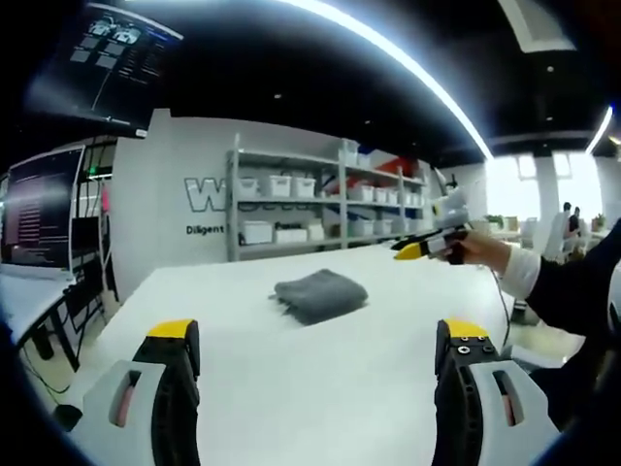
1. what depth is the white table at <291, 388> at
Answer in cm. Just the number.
20.9
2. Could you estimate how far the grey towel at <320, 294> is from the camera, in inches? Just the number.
17.6
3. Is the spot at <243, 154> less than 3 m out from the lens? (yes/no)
yes
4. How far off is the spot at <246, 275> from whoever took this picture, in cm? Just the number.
81.2
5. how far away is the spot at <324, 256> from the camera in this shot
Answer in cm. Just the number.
123.7
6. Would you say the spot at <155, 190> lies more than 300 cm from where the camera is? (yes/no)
no
